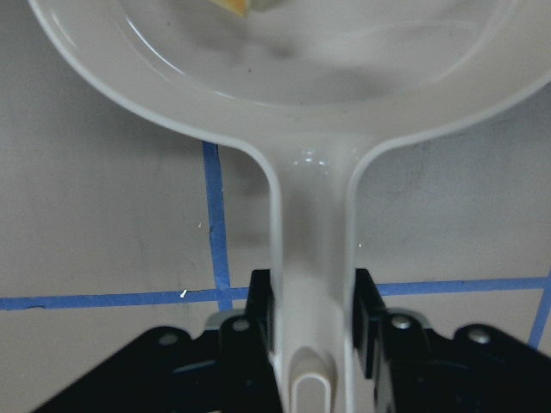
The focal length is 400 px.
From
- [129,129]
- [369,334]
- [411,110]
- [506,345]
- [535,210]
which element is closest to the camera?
[506,345]

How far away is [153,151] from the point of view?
237 mm

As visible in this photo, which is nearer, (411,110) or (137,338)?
(137,338)

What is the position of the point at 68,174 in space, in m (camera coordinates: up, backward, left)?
(0.019, -0.240, 0.122)

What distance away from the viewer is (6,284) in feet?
0.87

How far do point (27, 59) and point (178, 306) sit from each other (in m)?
0.17

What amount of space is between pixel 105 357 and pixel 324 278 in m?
0.21

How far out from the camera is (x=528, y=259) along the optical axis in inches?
10.86

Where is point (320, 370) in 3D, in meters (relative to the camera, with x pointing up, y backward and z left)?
(-0.062, -0.152, -0.017)

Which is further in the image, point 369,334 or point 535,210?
point 535,210

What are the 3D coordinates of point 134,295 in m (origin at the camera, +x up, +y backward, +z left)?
(-0.060, -0.273, 0.094)

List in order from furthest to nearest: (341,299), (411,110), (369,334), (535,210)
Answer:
(535,210) > (411,110) > (341,299) > (369,334)

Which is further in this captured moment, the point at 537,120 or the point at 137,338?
the point at 537,120

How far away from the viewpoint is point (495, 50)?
17.1cm

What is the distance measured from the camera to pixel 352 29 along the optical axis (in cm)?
19.0

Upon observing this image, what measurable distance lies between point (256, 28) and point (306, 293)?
0.13 m

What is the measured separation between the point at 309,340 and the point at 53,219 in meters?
0.18

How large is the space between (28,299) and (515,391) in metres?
0.28

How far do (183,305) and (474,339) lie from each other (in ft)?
0.70

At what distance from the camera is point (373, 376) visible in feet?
0.39

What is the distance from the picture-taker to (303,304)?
6.11 inches

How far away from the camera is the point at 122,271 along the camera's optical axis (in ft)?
0.87

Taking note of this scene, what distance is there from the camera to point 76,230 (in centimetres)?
25.4
